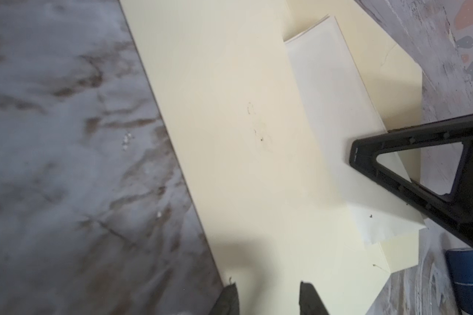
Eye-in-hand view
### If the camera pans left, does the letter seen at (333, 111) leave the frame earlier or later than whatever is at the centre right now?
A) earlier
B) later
A) earlier

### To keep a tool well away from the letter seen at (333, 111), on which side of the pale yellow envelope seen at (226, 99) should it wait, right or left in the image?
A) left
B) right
A) left

